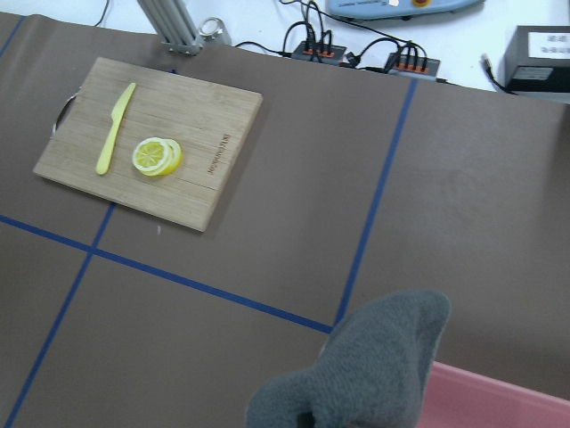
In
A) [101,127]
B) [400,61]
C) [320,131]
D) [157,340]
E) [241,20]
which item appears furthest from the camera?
[241,20]

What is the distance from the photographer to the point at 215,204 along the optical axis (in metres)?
0.621

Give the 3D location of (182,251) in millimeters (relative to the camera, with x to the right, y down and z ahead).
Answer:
(-153, 58, 606)

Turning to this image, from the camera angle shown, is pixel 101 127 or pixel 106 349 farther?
pixel 101 127

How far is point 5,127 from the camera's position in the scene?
29.18 inches

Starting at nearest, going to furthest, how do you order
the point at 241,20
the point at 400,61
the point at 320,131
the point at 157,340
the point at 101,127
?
the point at 157,340
the point at 320,131
the point at 101,127
the point at 400,61
the point at 241,20

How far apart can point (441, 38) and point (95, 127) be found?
62.0cm

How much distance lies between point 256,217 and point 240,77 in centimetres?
25.0

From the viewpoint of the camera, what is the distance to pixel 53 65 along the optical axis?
77.2 centimetres

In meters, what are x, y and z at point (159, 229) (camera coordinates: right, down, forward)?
(-0.191, 0.026, 0.624)

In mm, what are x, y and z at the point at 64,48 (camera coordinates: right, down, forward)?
(-421, -312, 781)

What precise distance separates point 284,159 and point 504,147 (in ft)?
1.022

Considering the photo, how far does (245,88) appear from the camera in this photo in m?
0.680

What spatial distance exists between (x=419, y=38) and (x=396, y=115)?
8.84 inches

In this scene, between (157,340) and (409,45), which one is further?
(409,45)

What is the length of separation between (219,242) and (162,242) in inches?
3.49

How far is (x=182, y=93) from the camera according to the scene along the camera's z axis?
2.234 feet

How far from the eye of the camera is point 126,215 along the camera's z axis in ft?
2.104

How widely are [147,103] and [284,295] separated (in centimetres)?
39.3

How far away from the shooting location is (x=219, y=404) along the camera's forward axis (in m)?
0.528

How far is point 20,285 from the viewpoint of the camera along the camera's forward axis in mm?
633

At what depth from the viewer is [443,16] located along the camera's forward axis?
75.3cm

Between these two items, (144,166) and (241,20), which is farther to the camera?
(241,20)
